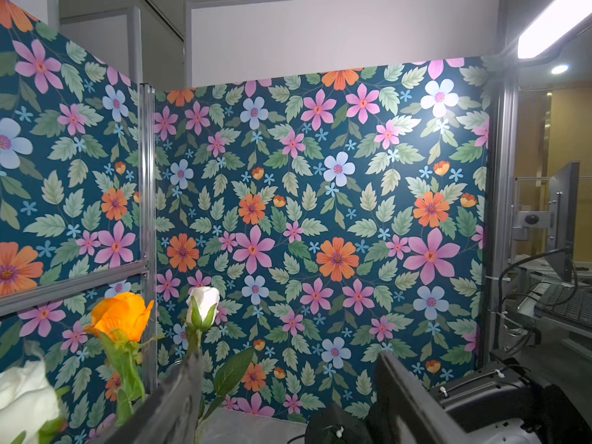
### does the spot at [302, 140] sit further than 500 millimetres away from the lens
yes

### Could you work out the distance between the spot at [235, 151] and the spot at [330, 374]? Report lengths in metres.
Somewhere around 0.698 metres.

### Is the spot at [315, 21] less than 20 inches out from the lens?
no

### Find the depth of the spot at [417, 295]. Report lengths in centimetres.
Roughly 68.5 centimetres.

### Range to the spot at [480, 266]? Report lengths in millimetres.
Maybe 653 millimetres.

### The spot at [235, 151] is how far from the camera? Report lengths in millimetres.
That's 760 millimetres.

